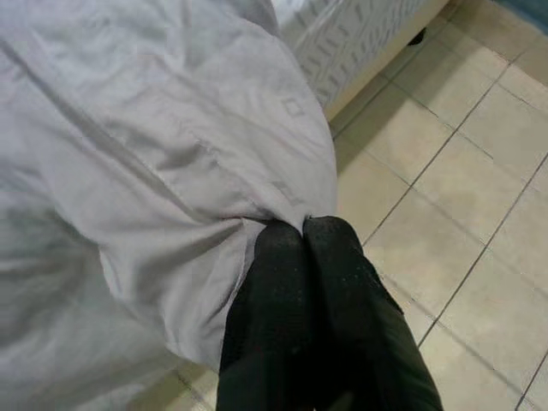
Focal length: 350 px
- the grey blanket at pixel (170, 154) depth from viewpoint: 4.4in.
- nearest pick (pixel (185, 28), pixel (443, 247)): Pixel (185, 28).
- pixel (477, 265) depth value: 27.6in.
